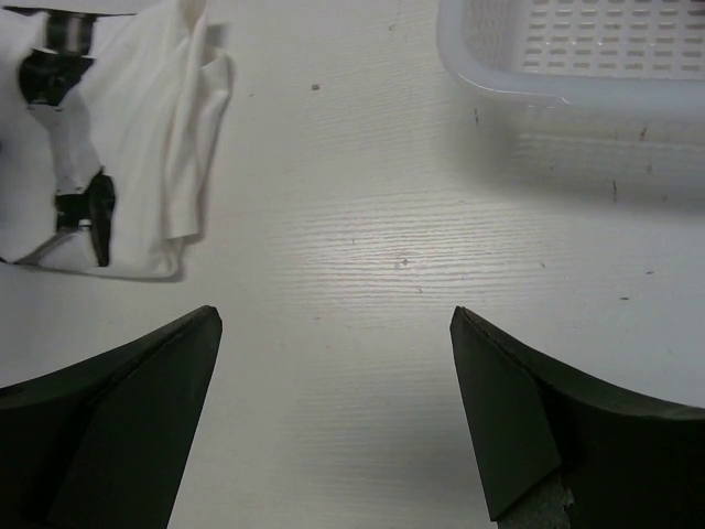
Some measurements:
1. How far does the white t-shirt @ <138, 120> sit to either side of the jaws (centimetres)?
left 17.4 cm
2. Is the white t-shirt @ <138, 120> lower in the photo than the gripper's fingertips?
no
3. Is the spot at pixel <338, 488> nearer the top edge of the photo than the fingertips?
no
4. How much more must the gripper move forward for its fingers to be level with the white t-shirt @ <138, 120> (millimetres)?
238 mm
